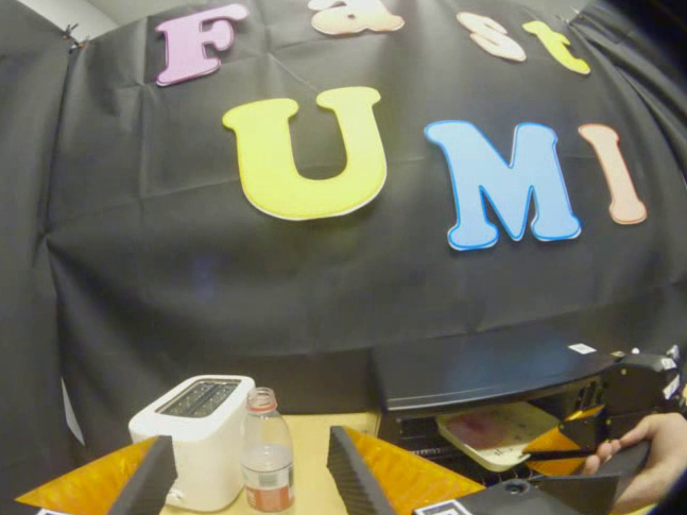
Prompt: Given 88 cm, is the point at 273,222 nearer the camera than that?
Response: Yep.

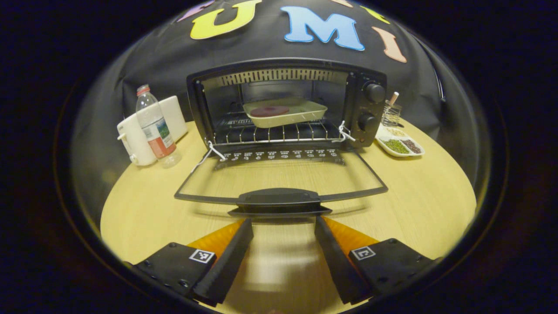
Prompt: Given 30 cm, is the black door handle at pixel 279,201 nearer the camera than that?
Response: Yep.

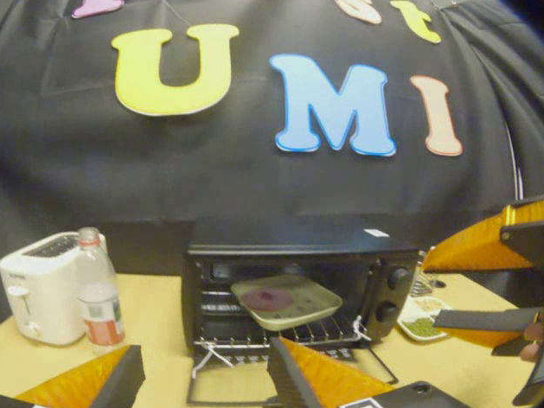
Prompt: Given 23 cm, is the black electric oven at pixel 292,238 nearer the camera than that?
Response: Nope.

